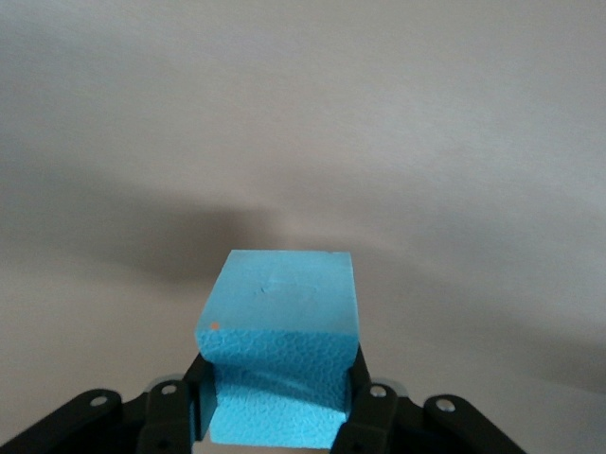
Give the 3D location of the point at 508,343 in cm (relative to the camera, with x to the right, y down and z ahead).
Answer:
(17.5, 9.7, 31.4)

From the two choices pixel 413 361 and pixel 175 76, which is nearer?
pixel 175 76

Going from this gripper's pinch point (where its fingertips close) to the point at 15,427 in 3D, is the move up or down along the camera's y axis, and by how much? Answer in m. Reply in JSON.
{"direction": "down", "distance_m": 0.087}

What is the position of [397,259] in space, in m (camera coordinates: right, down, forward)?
(0.068, 0.021, 0.273)

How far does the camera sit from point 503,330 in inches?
12.16

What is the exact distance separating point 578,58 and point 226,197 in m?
0.251

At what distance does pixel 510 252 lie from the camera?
11.19 inches

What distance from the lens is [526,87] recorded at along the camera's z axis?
0.800 ft

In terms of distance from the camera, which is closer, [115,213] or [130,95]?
[130,95]

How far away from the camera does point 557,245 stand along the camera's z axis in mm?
288

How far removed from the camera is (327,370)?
131 millimetres

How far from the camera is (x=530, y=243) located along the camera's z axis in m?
0.284

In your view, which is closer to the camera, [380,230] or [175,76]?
[175,76]

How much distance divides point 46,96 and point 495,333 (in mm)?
364

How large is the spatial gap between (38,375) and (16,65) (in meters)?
0.209

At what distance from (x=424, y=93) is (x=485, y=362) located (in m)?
0.234

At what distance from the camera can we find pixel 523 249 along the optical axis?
285 millimetres

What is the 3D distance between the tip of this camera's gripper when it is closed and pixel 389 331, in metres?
0.152

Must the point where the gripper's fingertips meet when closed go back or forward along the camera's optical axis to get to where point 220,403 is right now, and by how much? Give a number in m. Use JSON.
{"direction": "back", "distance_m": 0.025}

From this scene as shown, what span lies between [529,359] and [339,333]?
0.286m

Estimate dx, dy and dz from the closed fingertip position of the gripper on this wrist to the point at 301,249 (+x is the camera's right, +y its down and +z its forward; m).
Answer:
(0.007, -0.049, 0.096)

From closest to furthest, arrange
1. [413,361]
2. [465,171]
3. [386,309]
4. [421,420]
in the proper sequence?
[421,420] < [465,171] < [386,309] < [413,361]

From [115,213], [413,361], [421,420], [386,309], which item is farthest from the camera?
[413,361]

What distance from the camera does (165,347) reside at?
0.272m

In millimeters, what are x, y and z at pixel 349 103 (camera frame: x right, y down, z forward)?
(28, -81, 233)

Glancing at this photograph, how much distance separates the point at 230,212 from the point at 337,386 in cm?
14.5

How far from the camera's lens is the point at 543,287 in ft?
0.983
